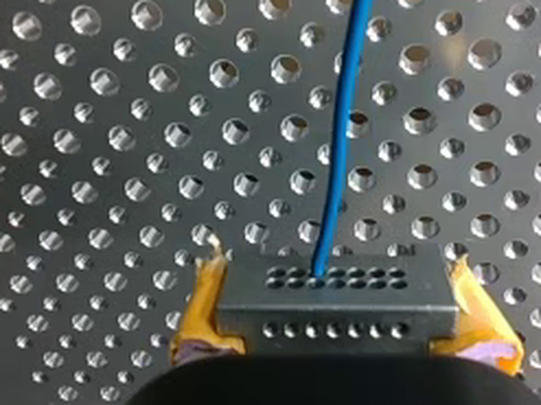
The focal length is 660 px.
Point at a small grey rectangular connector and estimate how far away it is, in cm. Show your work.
Location: (377, 309)
Edges: (217, 307), (454, 301)
Size in pixels = sqrt((454 - 217)**2 + (307 - 301)**2) = 237 px
Physical size ~ 4.1 cm
Distance = focal length * physical size / size in pixels = 660 * 4.1 / 237 = 11.4 cm
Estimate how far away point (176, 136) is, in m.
0.224
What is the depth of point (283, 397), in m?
0.077
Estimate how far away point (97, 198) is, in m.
0.238
